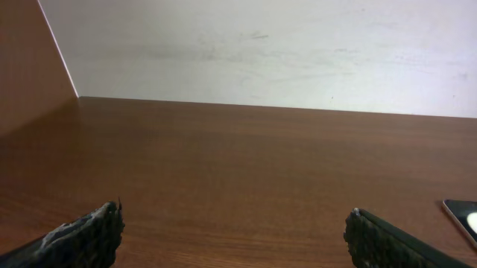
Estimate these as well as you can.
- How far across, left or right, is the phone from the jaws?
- Roughly 29.7 cm right for the phone.
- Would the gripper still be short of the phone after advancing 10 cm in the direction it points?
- Yes.
